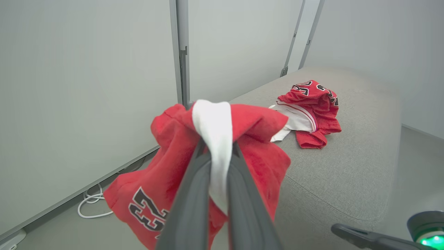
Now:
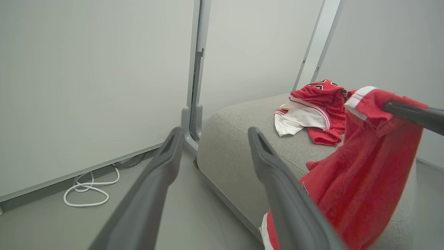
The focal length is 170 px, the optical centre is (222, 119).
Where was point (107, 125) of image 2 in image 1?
[103, 141]
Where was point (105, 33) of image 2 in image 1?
[80, 55]
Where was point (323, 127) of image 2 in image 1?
[309, 130]
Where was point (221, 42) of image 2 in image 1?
[204, 35]
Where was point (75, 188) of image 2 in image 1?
[87, 200]
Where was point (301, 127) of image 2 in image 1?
[289, 130]
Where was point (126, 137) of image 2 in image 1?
[124, 147]
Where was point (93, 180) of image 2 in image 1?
[102, 190]
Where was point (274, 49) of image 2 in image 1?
[261, 30]
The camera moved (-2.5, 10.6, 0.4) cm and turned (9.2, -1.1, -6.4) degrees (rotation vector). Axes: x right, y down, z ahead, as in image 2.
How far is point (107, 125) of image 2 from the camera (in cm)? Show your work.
Same point in image 1: (103, 141)
Lens distortion: small
Without the rotation = (103, 141) rotated by (-9.2, 1.1, 6.4) degrees = (101, 155)
Shift in y = 155 − 125 = 30 px
Pixels from centre = 155 − 119 = 36 px
Depth = (focal length × move down − pixels from centre × move ahead) ÷ shift = (170 × 10.6 − 36 × 0.4) ÷ 30 = (1802 − 14.4) ÷ 30 = 1787.6 ÷ 30 = 59.6 cm
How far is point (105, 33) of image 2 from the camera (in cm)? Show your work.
Same point in image 1: (80, 55)
Lens distortion: too large to triangulate
Estimated depth ≈ 47.5 cm
